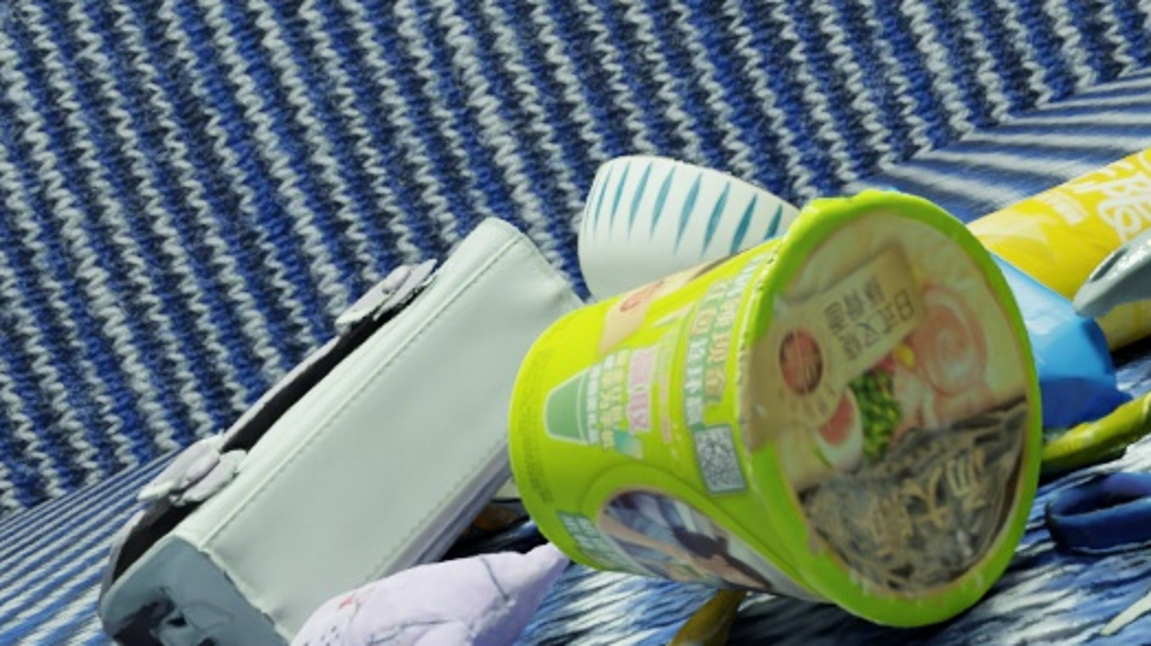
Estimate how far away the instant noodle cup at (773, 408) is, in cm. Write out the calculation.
Opposite edges: (509, 408), (1040, 408)
Real size: about 14.7 cm
Apparent size = 1040 - 509 = 531 px
Focal length: about 2020 px
Distance from the camera = focal length * real size / apparent size = 2020 * 14.7 / 531 = 55.9 cm
